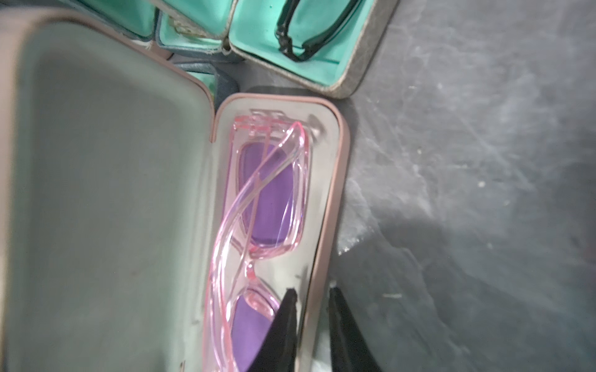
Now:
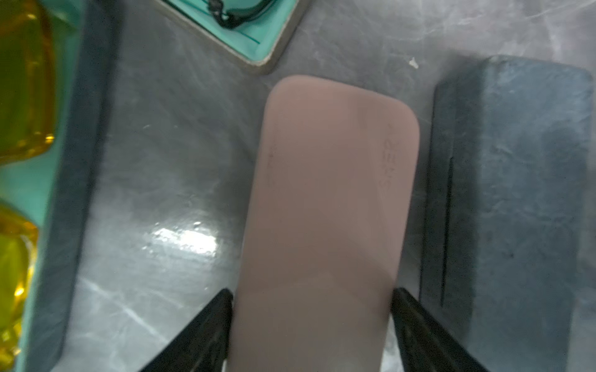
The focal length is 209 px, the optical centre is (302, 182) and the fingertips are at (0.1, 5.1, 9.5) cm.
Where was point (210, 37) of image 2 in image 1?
[288, 75]
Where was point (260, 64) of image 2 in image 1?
[334, 87]
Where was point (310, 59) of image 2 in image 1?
[407, 59]
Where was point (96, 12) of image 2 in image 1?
[221, 85]
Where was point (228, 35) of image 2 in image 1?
[304, 67]
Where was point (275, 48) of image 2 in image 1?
[352, 63]
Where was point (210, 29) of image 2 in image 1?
[288, 67]
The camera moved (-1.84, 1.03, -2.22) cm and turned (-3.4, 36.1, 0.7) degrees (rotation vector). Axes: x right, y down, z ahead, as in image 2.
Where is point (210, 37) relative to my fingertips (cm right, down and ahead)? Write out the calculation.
Match in image 1: (288, 75)
Lens distortion: small
With the camera's turn undone = (288, 75) rotated by (3.4, -36.1, -0.7) degrees = (120, 23)
Shift in x = 120 − 210 = -90 px
Pixels from centre = 120 − 302 = -182 px
Depth = (focal length × move right − pixels from centre × move ahead) / shift = (209 × (-1.84) − (-182) × (-2.22)) / (-90) = (-384.56 − 404.04) / (-90) = -788.6 / (-90) = 8.8 cm
Right of the camera ≈ -3.9 cm
Down from the camera ≈ -5.7 cm
From the fingertips = (right, down, depth) − fingertips = (-3.9, -5.7, 8.8) − (0.1, 5.1, 9.5) = (-4.0, -10.8, -0.7) cm
Is that point where the fingertips would close? no
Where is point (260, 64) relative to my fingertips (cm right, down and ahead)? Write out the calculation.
Match in image 1: (334, 87)
Lens distortion: small
With the camera's turn undone = (334, 87) rotated by (3.4, -36.1, -0.7) degrees = (191, 59)
Shift in x = 191 − 260 = -69 px
Pixels from centre = 191 − 302 = -111 px
Depth = (focal length × move right − pixels from centre × move ahead) / shift = (209 × (-1.84) − (-111) × (-2.22)) / (-69) = (-384.56 − 246.42) / (-69) = -630.98 / (-69) = 9.1 cm
Right of the camera ≈ -1.9 cm
Down from the camera ≈ -4.8 cm
From the fingertips = (right, down, depth) − fingertips = (-1.9, -4.8, 9.1) − (0.1, 5.1, 9.5) = (-2.0, -9.9, -0.4) cm
Is that point where the fingertips would close? no
